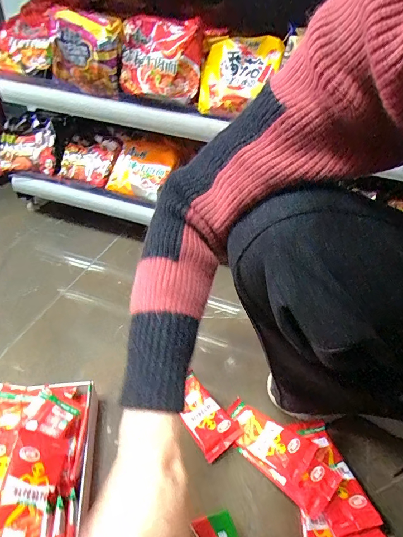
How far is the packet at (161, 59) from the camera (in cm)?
60.3
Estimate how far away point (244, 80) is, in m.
0.548
